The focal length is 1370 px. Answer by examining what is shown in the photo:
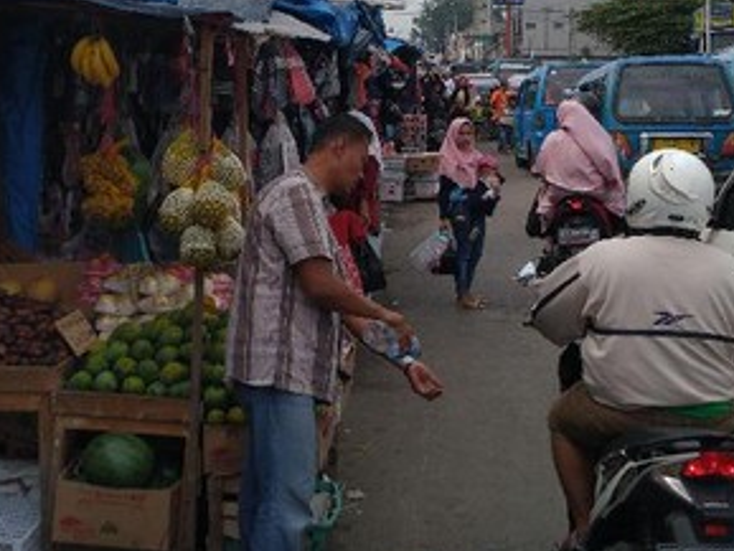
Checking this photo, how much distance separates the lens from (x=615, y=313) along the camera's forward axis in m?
4.08

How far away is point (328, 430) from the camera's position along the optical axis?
5.77m

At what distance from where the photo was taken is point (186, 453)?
5189 millimetres

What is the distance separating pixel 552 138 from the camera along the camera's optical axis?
32.3 ft

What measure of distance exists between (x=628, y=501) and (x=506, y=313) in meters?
7.23

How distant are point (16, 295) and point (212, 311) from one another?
3.08 ft

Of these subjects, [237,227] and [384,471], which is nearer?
[237,227]

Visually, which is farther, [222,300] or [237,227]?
[222,300]

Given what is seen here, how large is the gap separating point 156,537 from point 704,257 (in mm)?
2322

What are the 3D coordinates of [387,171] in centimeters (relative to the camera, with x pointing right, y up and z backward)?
(25, 128, -1682)

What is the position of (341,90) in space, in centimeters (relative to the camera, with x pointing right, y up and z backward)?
(-25, 181, -1338)

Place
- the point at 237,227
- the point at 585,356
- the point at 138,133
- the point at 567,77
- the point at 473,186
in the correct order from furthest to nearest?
the point at 567,77 > the point at 473,186 > the point at 138,133 > the point at 237,227 > the point at 585,356

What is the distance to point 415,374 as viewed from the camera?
457cm

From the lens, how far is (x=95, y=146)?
25.5ft

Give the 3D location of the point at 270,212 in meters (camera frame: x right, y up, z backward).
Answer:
(-0.31, 0.20, -4.38)

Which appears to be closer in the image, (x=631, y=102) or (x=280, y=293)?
(x=280, y=293)

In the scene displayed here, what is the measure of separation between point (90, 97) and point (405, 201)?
37.8 ft

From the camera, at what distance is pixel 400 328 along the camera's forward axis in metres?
4.46

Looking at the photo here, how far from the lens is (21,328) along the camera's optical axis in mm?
5807

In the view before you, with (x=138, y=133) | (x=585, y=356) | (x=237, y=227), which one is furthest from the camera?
(x=138, y=133)

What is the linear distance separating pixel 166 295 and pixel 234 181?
63cm

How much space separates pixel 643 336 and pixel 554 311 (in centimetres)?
31

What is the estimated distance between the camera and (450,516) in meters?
6.14
